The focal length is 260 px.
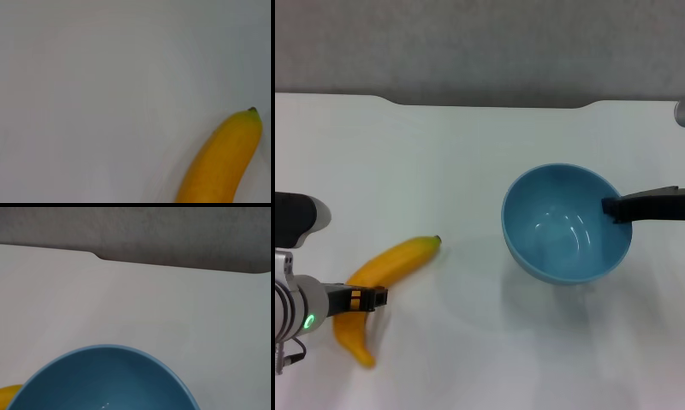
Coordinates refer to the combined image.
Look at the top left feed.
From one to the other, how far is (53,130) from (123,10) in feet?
0.73

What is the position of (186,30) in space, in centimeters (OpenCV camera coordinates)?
(7.7, -10.3, 36.9)

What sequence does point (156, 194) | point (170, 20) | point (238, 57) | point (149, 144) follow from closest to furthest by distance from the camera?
point (156, 194)
point (149, 144)
point (238, 57)
point (170, 20)

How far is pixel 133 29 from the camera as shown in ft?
1.20

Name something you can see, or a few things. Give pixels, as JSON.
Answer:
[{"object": "banana", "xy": [224, 160]}]

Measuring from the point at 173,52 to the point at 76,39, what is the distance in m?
0.13

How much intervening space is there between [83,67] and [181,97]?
123mm

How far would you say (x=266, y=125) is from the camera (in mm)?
274

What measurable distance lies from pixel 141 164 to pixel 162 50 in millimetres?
167

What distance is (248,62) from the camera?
333 mm

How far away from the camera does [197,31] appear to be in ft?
1.21

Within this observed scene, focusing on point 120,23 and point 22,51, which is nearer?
point 22,51

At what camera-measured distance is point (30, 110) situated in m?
0.27

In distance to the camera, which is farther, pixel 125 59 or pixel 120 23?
pixel 120 23

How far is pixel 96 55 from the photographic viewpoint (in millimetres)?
329

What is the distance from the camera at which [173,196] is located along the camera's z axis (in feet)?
0.72

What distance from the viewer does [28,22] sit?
360mm

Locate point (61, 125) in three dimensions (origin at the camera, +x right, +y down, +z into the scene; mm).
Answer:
(-71, 23, 261)
